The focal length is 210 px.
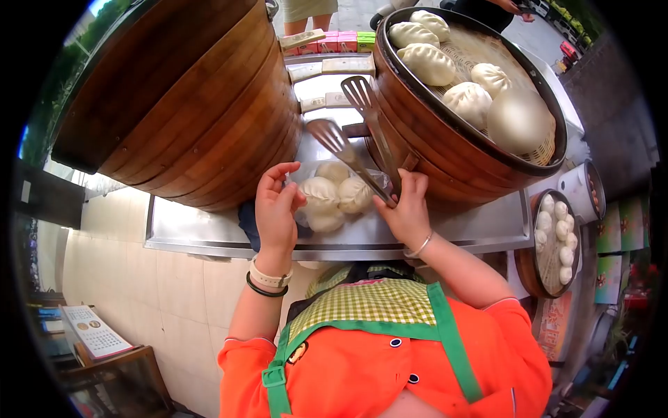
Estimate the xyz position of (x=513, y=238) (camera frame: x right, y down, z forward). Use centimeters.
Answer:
(50.2, 6.4, 46.5)

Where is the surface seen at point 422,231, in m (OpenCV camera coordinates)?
(0.130, 0.024, 0.322)

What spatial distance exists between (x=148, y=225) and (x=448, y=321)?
0.79 meters

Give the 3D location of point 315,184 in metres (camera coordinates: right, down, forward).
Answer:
(-0.047, -0.059, 0.397)

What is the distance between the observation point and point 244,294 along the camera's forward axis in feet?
0.93

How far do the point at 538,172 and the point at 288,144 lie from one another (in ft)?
1.56

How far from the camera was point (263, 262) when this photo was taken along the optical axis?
27.5 cm

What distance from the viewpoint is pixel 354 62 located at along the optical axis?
11.08 inches

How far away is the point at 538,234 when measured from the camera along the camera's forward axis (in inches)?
19.33

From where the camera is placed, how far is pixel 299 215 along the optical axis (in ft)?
1.33

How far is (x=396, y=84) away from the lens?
0.24 m

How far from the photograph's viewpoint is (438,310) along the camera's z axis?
20.3cm

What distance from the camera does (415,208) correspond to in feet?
1.04

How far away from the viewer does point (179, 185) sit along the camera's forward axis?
0.27 metres

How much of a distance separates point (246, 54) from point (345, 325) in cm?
34.1

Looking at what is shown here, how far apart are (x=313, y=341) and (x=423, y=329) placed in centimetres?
11.2
